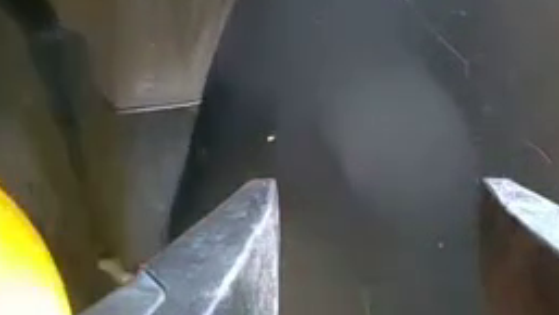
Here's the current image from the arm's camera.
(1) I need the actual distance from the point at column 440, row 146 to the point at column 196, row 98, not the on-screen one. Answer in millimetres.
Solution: 69 millimetres.
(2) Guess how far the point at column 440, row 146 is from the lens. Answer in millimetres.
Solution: 191 millimetres.
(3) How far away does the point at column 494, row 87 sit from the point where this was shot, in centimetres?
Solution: 19.8 centimetres.
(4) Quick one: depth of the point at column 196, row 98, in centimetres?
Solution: 16.4 centimetres.
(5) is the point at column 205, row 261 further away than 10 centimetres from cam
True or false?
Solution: False.
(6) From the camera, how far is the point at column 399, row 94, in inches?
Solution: 7.8 inches.
